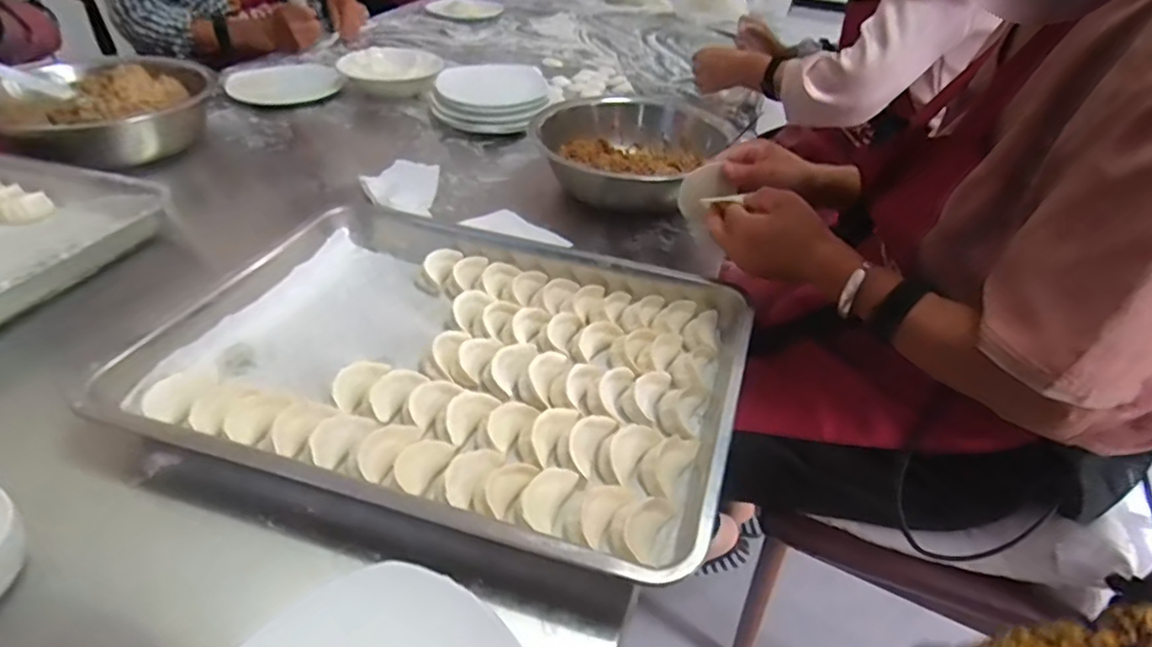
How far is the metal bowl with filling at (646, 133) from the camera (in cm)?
87.2
